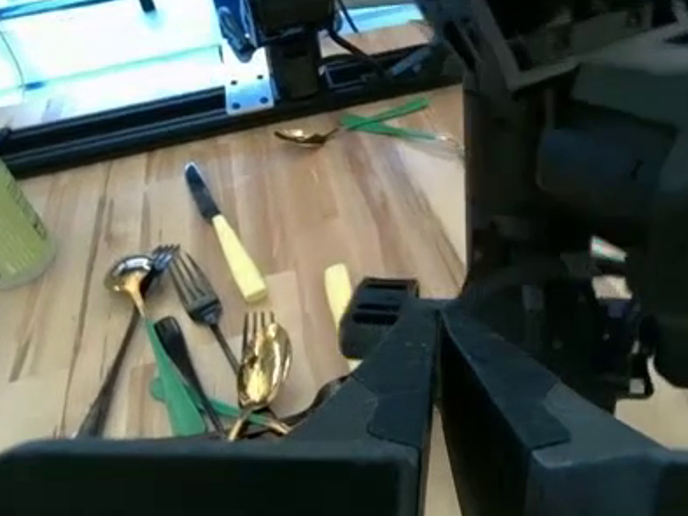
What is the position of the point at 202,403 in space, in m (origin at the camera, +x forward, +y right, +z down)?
(0.402, -0.097, 0.100)

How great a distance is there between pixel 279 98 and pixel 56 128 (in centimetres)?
26.6

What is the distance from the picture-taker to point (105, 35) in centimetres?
308.8

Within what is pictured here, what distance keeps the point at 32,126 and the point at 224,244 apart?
1.170ft

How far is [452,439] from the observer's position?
0.297 ft

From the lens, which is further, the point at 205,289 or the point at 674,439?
the point at 205,289

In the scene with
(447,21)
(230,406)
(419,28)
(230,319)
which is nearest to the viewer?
(447,21)

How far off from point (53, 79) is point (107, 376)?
9.263ft

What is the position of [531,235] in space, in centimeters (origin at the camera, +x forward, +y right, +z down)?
(23.0, 7.8, -0.9)

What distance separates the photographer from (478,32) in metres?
0.20

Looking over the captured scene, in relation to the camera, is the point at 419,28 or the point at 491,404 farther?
the point at 419,28

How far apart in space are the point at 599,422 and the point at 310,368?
0.36 m

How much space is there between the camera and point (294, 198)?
22.29 inches

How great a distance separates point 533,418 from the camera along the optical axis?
0.210 feet

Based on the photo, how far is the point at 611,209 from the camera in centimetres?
17.7

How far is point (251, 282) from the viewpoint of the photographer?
0.47 meters

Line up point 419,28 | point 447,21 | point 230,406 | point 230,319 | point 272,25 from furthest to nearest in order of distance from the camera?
point 419,28 → point 272,25 → point 230,319 → point 230,406 → point 447,21

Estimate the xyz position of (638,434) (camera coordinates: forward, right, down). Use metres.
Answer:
(0.061, 0.033, 0.020)

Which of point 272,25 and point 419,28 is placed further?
point 419,28

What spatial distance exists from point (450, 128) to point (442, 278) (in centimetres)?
22.9

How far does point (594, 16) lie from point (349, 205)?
368mm

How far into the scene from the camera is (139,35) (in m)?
3.03

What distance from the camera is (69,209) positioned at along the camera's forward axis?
23.65 inches
